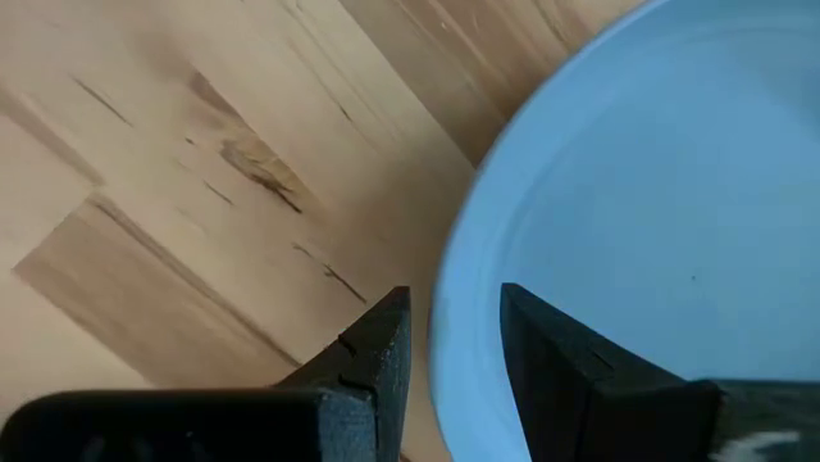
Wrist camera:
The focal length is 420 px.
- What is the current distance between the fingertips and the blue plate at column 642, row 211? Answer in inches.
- around 3.0 inches
